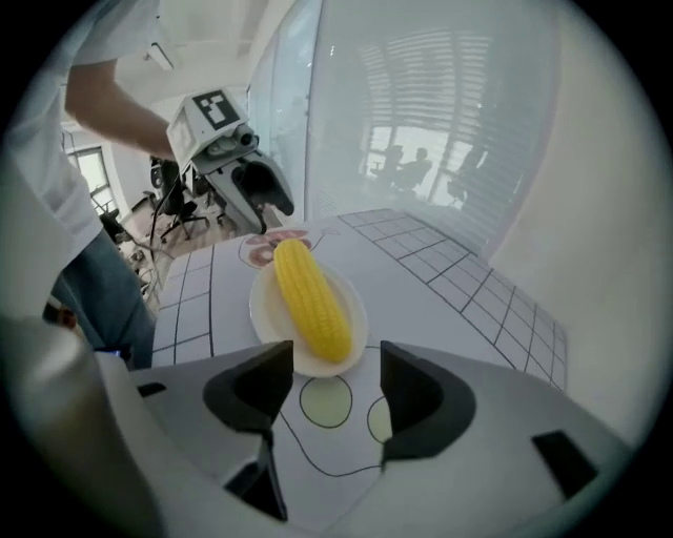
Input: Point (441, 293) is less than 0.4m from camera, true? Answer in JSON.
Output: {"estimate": true}
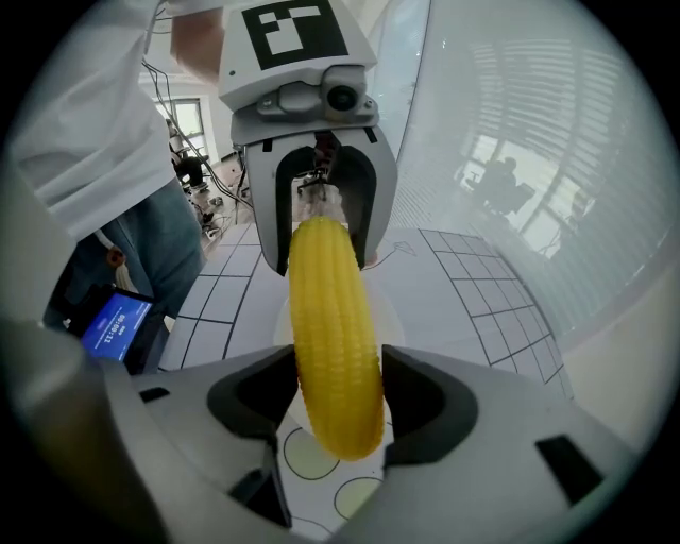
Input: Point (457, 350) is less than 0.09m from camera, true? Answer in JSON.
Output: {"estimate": false}
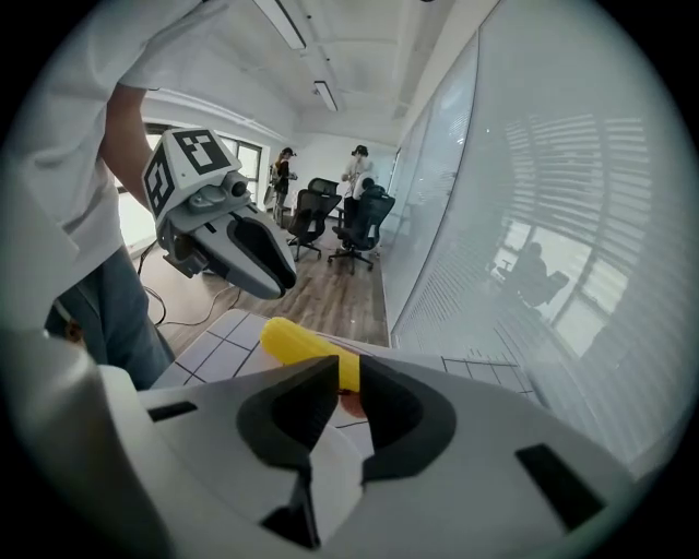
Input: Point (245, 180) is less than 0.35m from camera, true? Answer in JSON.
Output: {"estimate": true}
